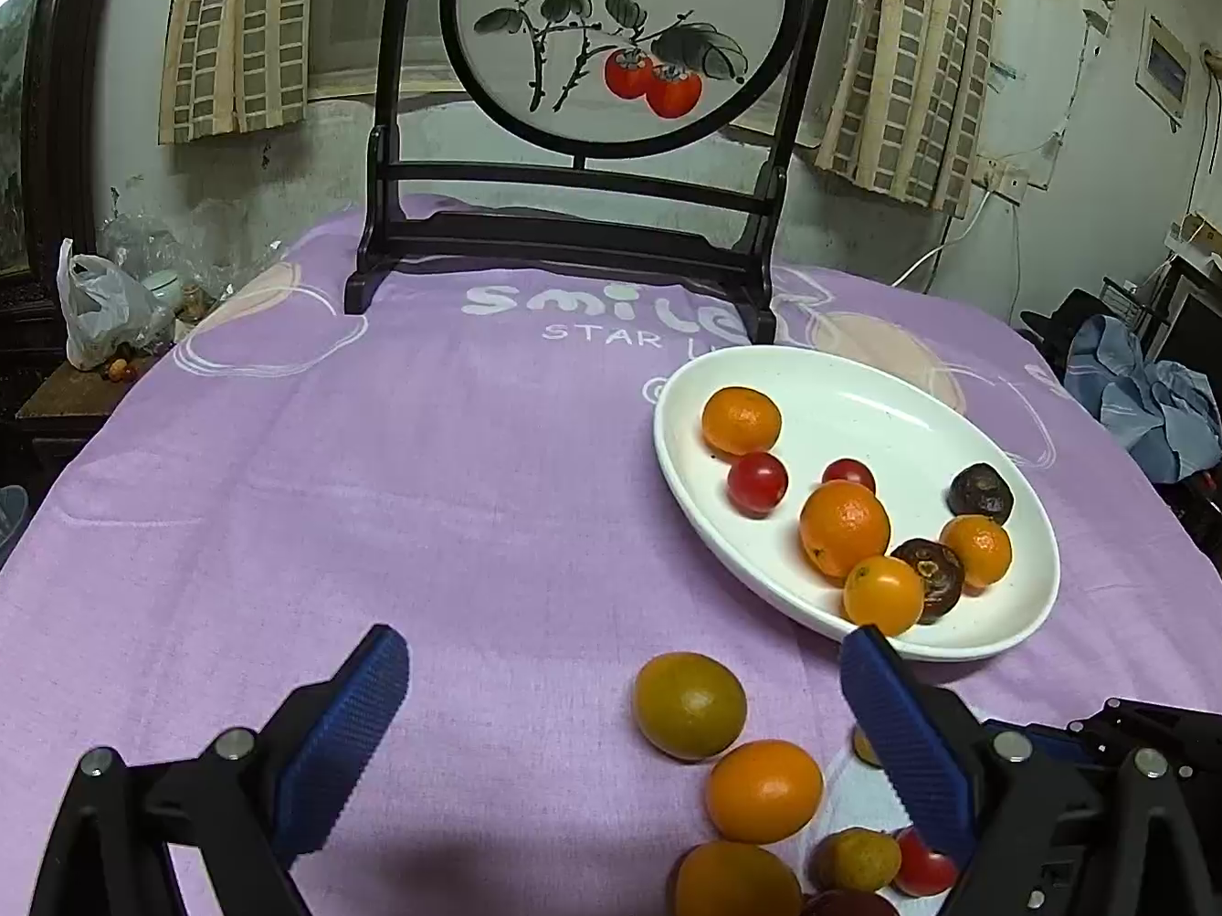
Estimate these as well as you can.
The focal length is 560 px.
Q: How wide must the gripper open to fit around the red tomato at (x=756, y=479)?
A: 3.1 cm.
Q: Distance, the white plate at (x=842, y=408) to the red fruit at (x=675, y=90)?
A: 27.2 cm.
Q: distance from camera to the red fruit at (x=675, y=90)?
A: 35.8 cm.
